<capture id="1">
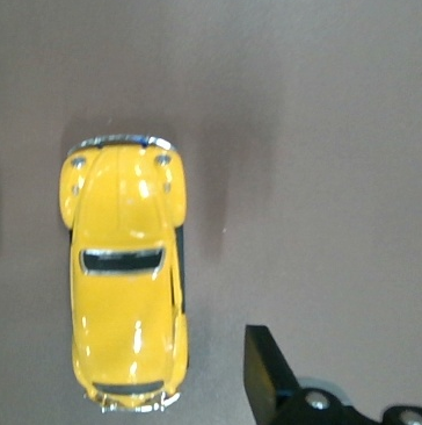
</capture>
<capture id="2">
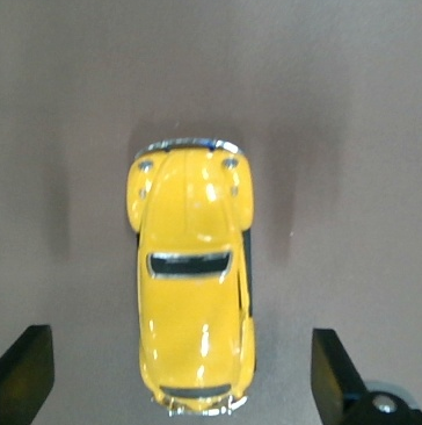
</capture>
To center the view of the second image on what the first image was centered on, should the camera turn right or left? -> right
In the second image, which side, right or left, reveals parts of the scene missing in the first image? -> left
